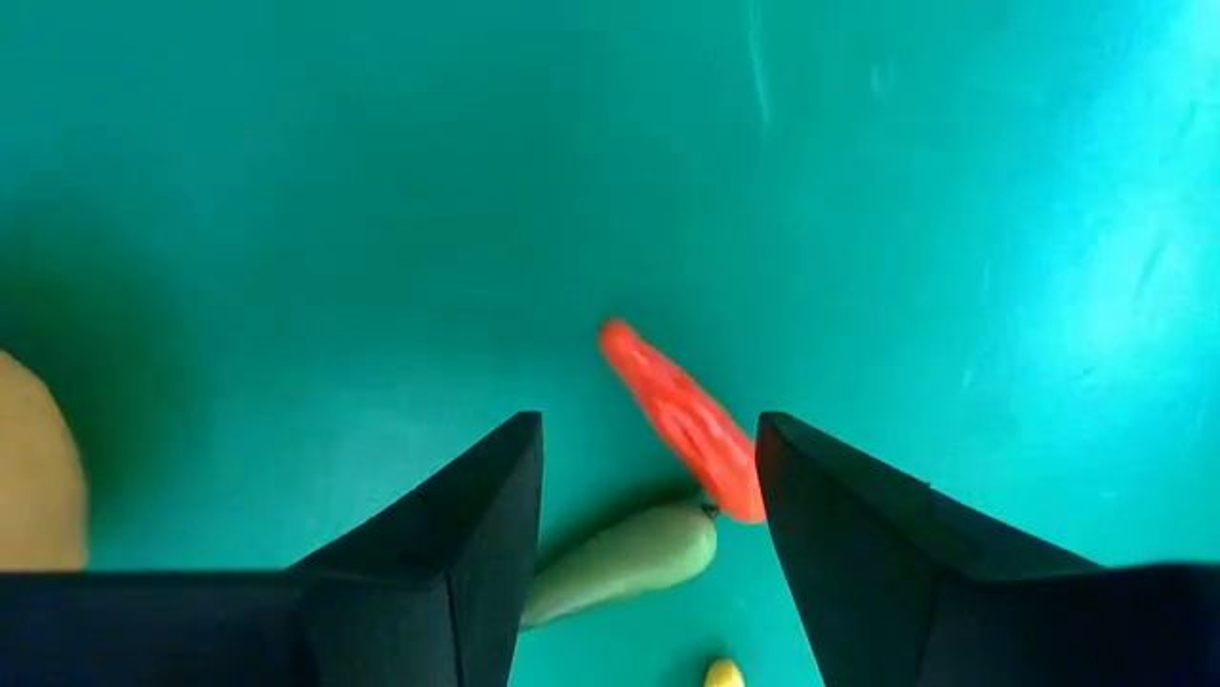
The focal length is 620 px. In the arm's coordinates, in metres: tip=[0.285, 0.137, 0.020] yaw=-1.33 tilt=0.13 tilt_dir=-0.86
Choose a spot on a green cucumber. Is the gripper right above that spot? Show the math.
Green cucumber: at (645, 554)
Spot straight below the gripper: (649, 407)
Gap right in the image ~ 0.001 m
Gap up in the image ~ -0.035 m
Image right, in the arm's axes = (cos(yaw), sin(yaw)) = (cos(-1.33), sin(-1.33)) = (0.238, -0.971)
Image up, in the arm's axes = (-sin(yaw), cos(yaw)) = (0.971, 0.238)
Move = gap right * image right + gap up * image up = 0.001 * (0.238, -0.971) + (-0.035) * (0.971, 0.238) = (-0.034, -0.009) m
New position = tip + move = (0.285, 0.137) + (-0.034, -0.009) = (0.251, 0.128) m
Distance to move = sqrt((-0.034)**2 + (-0.009)**2) = 0.035 m
Lined up (within 0.02 m)? 0.035 >= 0.02, so no
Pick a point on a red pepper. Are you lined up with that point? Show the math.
Red pepper: at (696, 428)
Spot straight below the gripper: (649, 407)
Gap right in the image ~ 0.009 m
Gap up in the image ~ -0.004 m
Image right, in the arm's axes = (cos(yaw), sin(yaw)) = (cos(-1.33), sin(-1.33)) = (0.238, -0.971)
Image up, in the arm's axes = (-sin(yaw), cos(yaw)) = (0.971, 0.238)
Move = gap right * image right + gap up * image up = 0.009 * (0.238, -0.971) + (-0.004) * (0.971, 0.238) = (-0.002, -0.010) m
New position = tip + move = (0.285, 0.137) + (-0.002, -0.010) = (0.283, 0.127) m
Distance to move = sqrt((-0.002)**2 + (-0.010)**2) = 0.010 m
Lined up (within 0.02 m)? 0.010 < 0.02, so yes
